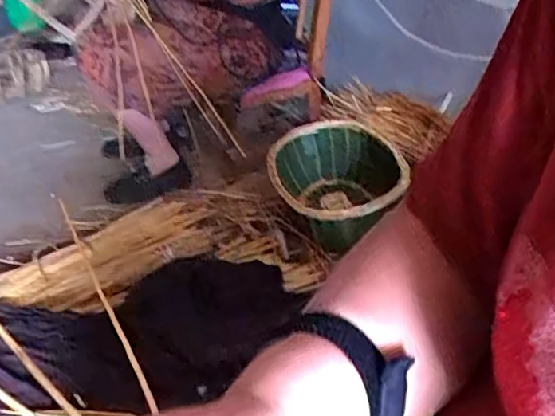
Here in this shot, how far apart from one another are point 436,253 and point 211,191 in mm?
1429

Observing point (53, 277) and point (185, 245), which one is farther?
point (185, 245)

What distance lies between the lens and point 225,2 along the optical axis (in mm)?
1372

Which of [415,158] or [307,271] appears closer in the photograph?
[307,271]

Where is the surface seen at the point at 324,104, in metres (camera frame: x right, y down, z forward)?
(0.156, -0.341, 1.875)

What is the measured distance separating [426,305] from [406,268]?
2.3 centimetres

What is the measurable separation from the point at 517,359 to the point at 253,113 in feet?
5.24

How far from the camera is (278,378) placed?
0.25 meters

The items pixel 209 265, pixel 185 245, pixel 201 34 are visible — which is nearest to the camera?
pixel 209 265

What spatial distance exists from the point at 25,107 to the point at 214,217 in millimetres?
1324

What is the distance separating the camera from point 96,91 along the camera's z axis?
1504 mm

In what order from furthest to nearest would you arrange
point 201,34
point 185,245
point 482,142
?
point 201,34, point 185,245, point 482,142

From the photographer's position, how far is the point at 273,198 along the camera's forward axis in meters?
1.68

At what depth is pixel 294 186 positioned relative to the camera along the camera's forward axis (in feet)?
5.61

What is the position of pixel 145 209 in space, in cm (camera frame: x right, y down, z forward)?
(-35.5, 0.3, 150.9)

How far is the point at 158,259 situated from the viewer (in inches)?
54.74

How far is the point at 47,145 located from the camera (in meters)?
1.99

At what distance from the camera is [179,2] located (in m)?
1.37

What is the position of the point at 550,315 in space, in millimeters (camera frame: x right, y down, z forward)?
(100, 40, 212)

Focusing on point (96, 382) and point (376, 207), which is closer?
point (96, 382)

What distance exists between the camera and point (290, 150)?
5.389 ft

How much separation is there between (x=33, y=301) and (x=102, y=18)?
72.6cm

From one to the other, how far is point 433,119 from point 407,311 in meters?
1.35
